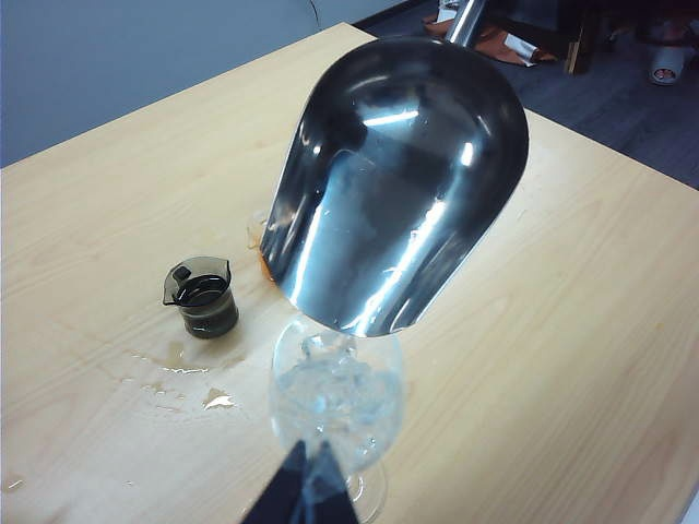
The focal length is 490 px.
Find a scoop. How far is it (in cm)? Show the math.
Position in the image: (347, 245)
Edge pixels: (300, 309), (472, 51)
Size in pixels = √((472 − 300)² + (309 − 51)²) = 310 px
Actual size ≈ 16.4 cm
Distance from the camera = focal length × actual size / size in pixels = 490 × 16.4 / 310 = 25.9 cm
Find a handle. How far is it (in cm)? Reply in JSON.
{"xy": [462, 33], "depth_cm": 28.9}
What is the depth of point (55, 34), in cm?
157.1
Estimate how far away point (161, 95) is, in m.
1.969
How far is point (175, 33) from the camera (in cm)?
187.6
